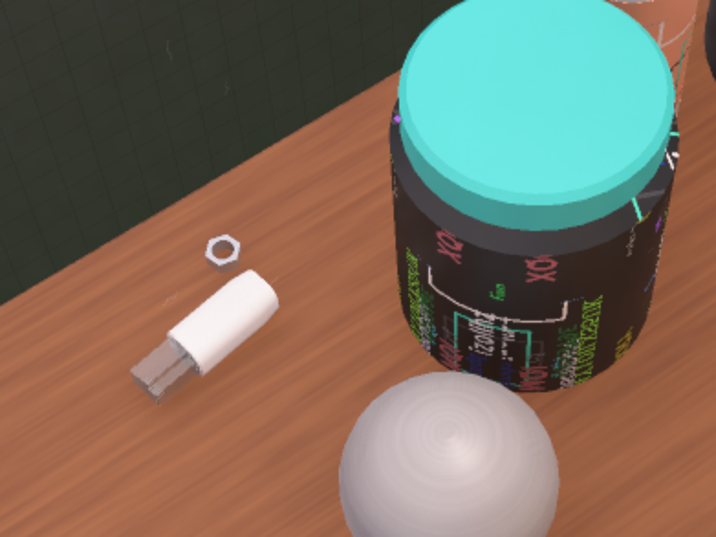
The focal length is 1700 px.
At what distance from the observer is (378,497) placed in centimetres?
41.9

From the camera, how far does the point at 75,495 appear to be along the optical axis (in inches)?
18.68

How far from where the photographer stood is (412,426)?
419 mm

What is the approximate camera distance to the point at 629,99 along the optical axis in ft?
1.358

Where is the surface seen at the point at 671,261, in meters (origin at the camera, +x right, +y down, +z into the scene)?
(0.093, -0.002, 0.504)

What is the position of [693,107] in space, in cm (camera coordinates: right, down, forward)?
(10.5, -5.1, 53.3)

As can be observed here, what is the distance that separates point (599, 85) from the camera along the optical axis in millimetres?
417

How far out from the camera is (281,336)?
498 mm

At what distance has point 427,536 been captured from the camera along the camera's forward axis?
1.360 feet

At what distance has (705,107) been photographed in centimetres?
53.3
